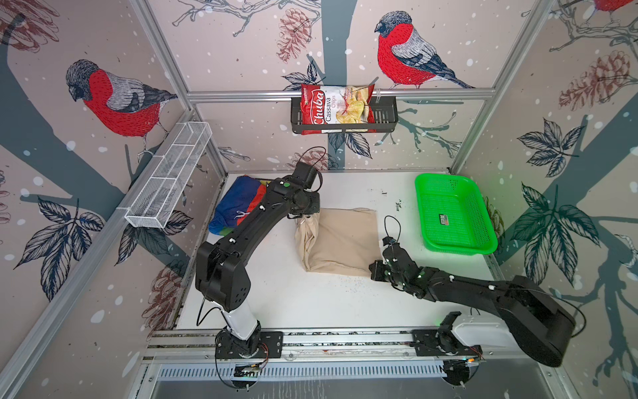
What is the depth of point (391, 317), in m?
0.817
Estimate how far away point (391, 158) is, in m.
1.251
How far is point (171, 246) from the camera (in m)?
0.879
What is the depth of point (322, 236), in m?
1.001
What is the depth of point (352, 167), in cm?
127.6
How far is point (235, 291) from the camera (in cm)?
46.3
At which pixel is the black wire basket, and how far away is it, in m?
(386, 120), 0.972 m
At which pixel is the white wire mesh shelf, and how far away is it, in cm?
(186, 142), 92.2 cm
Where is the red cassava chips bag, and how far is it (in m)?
(355, 110), 0.909 m
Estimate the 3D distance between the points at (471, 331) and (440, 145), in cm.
85.5
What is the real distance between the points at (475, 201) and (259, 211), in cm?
92.4
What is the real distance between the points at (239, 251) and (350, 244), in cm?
57.6
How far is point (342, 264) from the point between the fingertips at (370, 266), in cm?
10.1
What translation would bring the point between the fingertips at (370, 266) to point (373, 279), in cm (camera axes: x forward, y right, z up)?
-11.0, -0.8, -0.6
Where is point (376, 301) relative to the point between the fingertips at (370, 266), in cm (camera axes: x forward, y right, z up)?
-4.8, 1.6, -10.4
